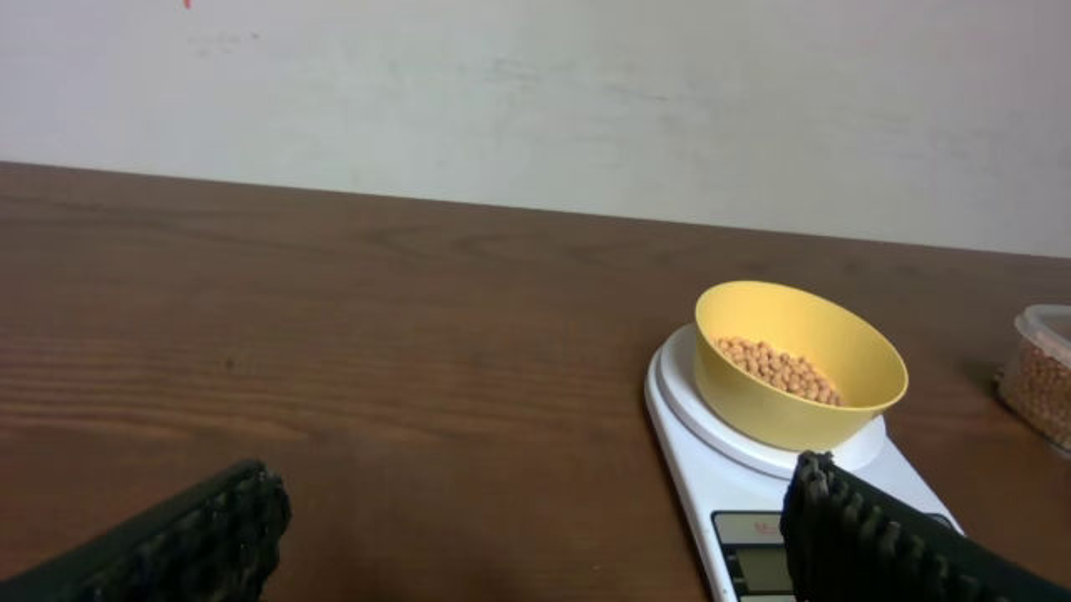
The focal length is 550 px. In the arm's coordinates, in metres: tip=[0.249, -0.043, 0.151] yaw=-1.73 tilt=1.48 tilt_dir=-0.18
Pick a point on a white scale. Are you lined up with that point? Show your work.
White scale: pixel (730, 470)
Spot straight below the gripper: below the image
Gap right in the image ≈ 0.129 m
Gap up in the image ≈ 0.141 m
Image right, in the arm's axes = (cos(yaw), sin(yaw)) = (cos(-1.73), sin(-1.73)) = (-0.159, -0.987)
Image up, in the arm's axes = (-sin(yaw), cos(yaw)) = (0.987, -0.159)
Move = gap right × image right + gap up × image up = 0.129 × (-0.159, -0.987) + 0.141 × (0.987, -0.159) = (0.119, -0.150) m
New position = tip + move = (0.249, -0.043) + (0.119, -0.150) = (0.368, -0.193) m
Length of the move = √(0.119² + (-0.150)²) = 0.191 m
Lined up (within 0.02 m)? 0.191 ≥ 0.02, so no
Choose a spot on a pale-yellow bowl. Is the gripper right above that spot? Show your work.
Pale-yellow bowl: pixel (767, 311)
Spot straight below the gripper: below the image
Gap right in the image ≈ 0.170 m
Gap up in the image ≈ 0.244 m
Image right, in the arm's axes = (cos(yaw), sin(yaw)) = (cos(-1.73), sin(-1.73)) = (-0.159, -0.987)
Image up, in the arm's axes = (-sin(yaw), cos(yaw)) = (0.987, -0.159)
Move = gap right × image right + gap up × image up = 0.170 × (-0.159, -0.987) + 0.244 × (0.987, -0.159) = (0.214, -0.207) m
New position = tip + move = (0.249, -0.043) + (0.214, -0.207) = (0.463, -0.250) m
Length of the move = √(0.214² + (-0.207)²) = 0.298 m
Lined up (within 0.02 m)? 0.298 ≥ 0.02, so no
